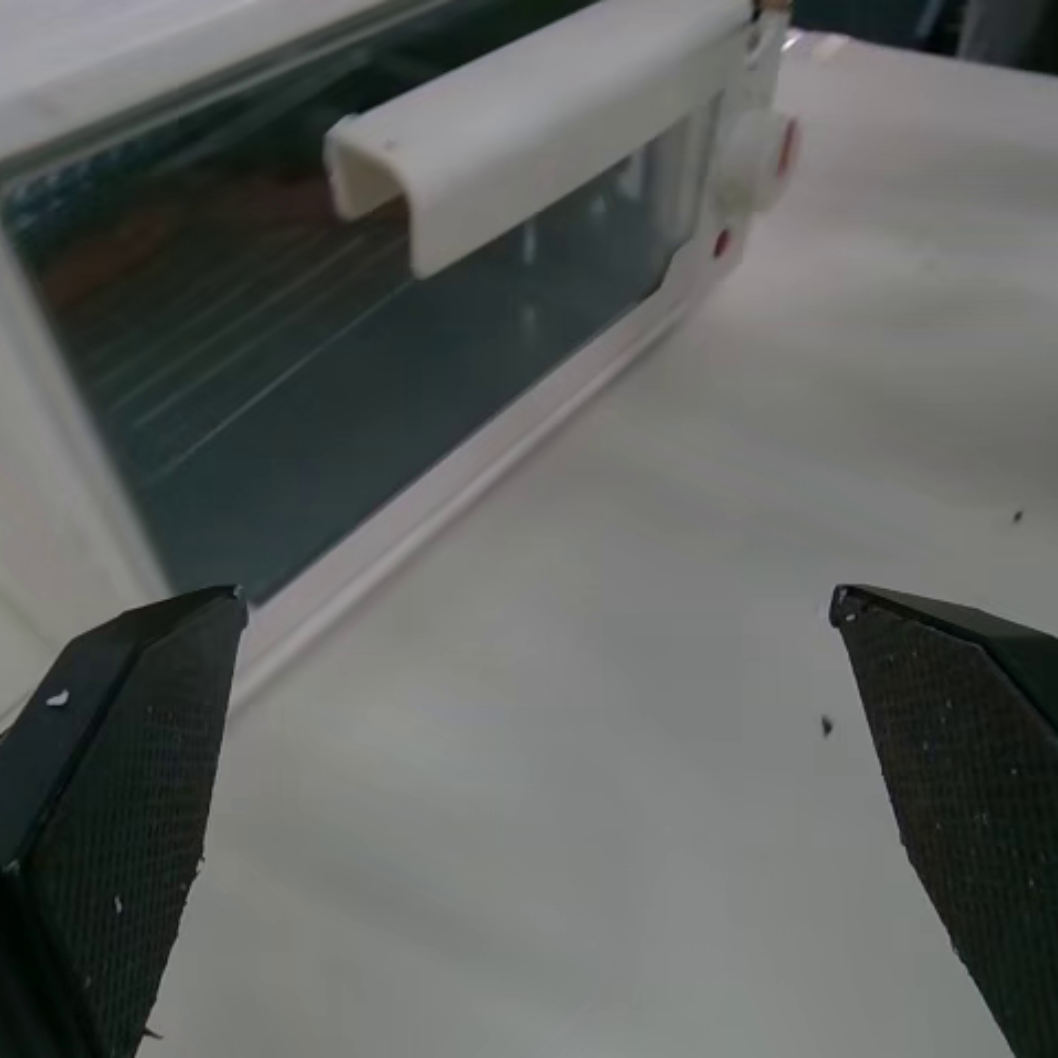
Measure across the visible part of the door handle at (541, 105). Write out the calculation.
True size ≈ 3.3 cm
Edges: (513, 43), (578, 186)
Apparent size = √((578 - 513)² + (186 - 43)²) = 157 px
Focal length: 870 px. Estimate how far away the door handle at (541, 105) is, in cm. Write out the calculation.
Distance from the camera = focal length · true size / apparent size = 870 · 3.3 / 157 = 18.3 cm
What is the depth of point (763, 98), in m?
0.316
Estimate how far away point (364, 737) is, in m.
0.260
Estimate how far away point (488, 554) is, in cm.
30.4
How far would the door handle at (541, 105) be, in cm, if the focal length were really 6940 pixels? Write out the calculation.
Distance from the camera = focal length · true size / apparent size = 6940 · 3.3 / 157 = 145.9 cm
